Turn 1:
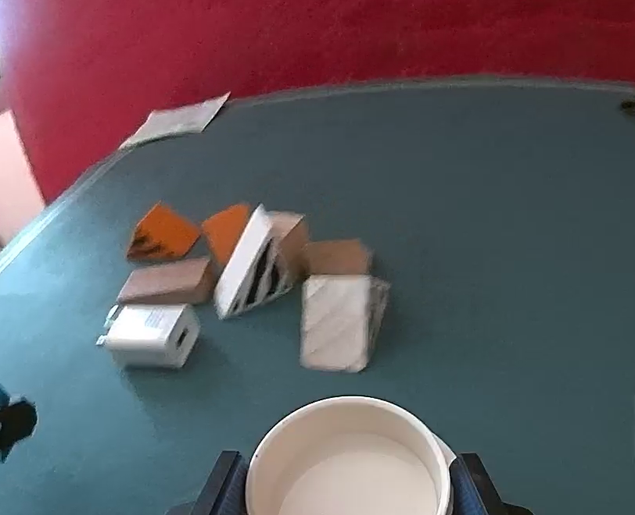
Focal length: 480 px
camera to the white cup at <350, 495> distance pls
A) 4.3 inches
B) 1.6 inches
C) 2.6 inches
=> A
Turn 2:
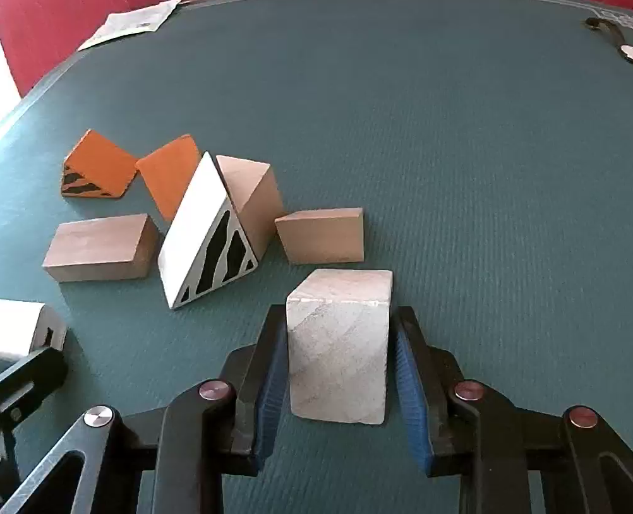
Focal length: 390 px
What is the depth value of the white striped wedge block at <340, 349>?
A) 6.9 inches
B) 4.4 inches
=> B
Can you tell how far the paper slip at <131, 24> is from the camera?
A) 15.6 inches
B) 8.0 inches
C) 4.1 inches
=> A
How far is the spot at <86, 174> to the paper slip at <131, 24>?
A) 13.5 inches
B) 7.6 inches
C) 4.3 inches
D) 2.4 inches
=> A
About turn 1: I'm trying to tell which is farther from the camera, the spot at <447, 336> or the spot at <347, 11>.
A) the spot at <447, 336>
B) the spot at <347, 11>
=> B
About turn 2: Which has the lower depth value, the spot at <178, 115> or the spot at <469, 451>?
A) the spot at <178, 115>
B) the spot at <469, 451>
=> B
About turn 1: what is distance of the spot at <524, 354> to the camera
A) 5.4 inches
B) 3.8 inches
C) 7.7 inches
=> C
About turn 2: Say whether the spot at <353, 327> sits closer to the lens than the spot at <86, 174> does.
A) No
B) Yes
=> B
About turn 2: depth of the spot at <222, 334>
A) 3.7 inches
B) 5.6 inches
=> B
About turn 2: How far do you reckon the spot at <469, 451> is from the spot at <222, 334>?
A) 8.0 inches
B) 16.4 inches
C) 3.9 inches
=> C
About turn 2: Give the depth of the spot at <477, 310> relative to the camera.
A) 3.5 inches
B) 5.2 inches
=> B
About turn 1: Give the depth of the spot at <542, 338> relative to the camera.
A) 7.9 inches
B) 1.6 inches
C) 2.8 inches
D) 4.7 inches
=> A
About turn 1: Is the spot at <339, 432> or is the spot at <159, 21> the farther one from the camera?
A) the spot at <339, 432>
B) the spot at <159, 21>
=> B
